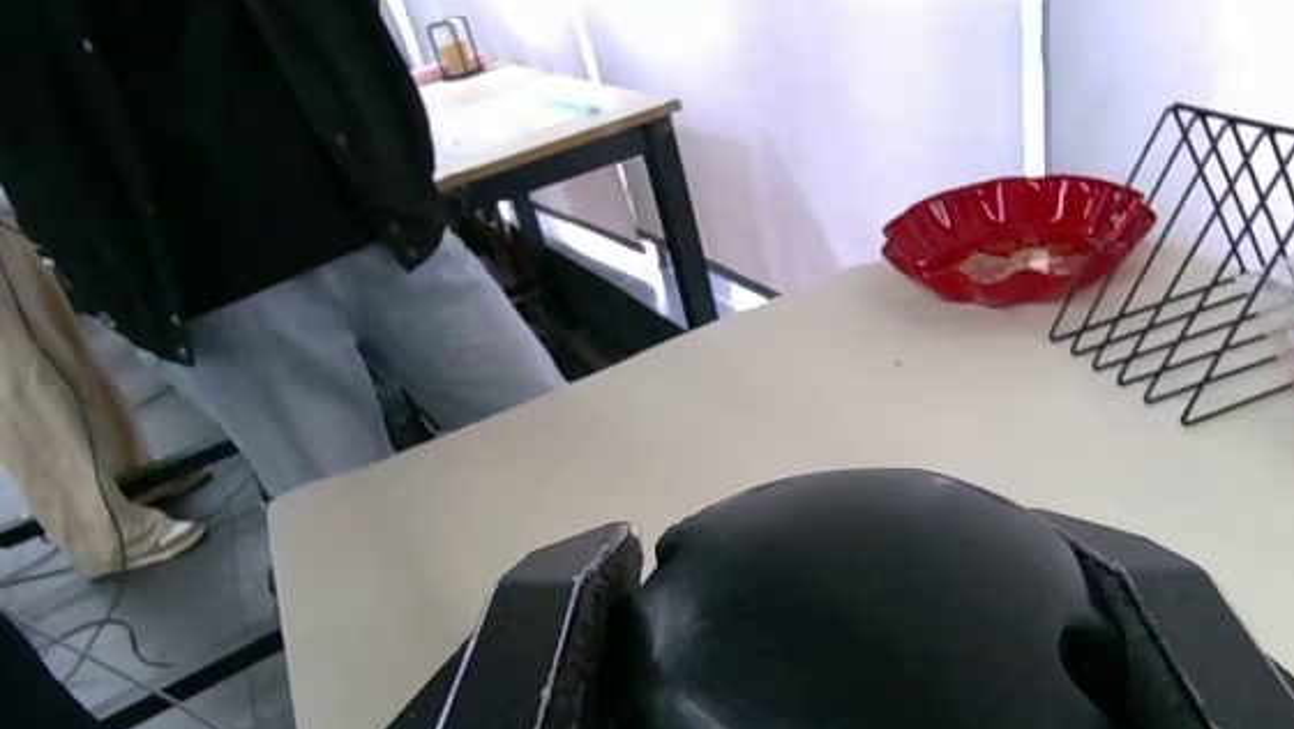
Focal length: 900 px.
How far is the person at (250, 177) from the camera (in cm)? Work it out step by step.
Real span ≈ 39.9 cm
Edges: (56, 264), (423, 101)
Span in the image = √((423 - 56)² + (264 - 101)²) = 402 px
Depth = focal length · real span / span in the image = 900 · 39.9 / 402 = 89.3 cm
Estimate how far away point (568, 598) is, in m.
0.075
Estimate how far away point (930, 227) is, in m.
0.887
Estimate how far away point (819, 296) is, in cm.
85.4
